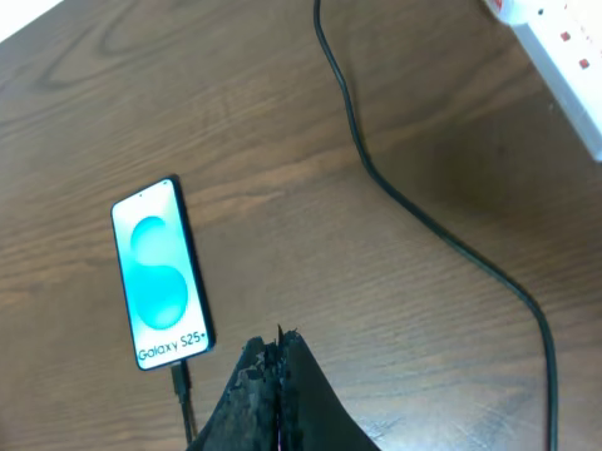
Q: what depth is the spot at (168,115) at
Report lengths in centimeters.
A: Maybe 38.8 cm.
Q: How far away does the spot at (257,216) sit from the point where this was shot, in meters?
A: About 0.337 m from the camera.
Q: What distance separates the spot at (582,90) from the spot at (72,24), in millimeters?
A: Straight line: 512 mm.
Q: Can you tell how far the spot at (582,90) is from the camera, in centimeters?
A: 26.4 cm or so.
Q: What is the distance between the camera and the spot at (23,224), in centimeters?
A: About 41.7 cm from the camera.
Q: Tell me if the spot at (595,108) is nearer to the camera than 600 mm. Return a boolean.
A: true
